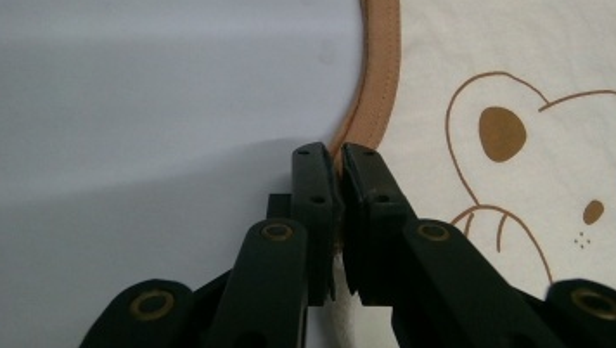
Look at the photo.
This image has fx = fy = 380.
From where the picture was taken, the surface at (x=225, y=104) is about 0.110 m away.
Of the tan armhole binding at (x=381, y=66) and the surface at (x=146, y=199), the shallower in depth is the surface at (x=146, y=199).
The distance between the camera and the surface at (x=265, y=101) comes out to 0.114 m.
